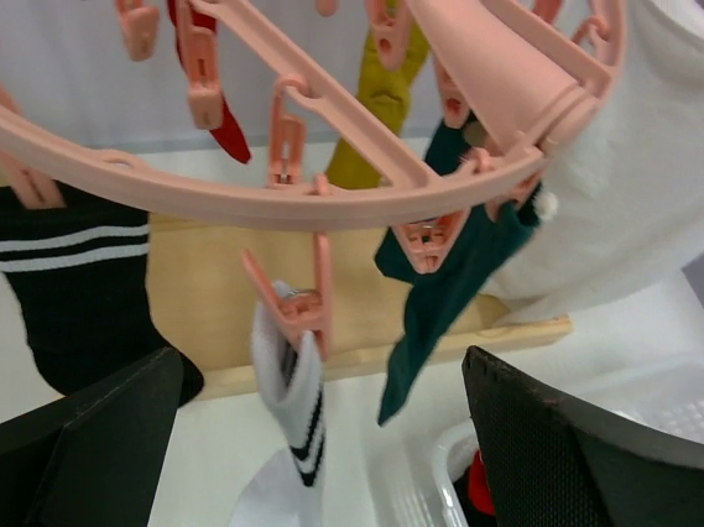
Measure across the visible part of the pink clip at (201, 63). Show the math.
Real size ≈ 1.7 cm
Opposite edges: (183, 66), (216, 61)
Size in pixels = √((216 - 183)² + (66 - 61)²) = 33 px
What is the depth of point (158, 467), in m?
0.131
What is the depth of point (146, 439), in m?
0.122
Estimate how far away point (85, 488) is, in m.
0.092
